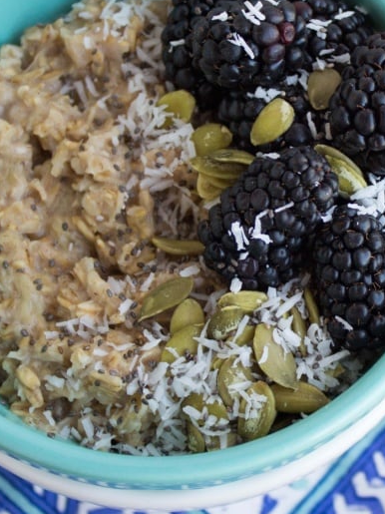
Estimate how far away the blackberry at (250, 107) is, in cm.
38.3
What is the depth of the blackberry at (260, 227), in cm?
36.7
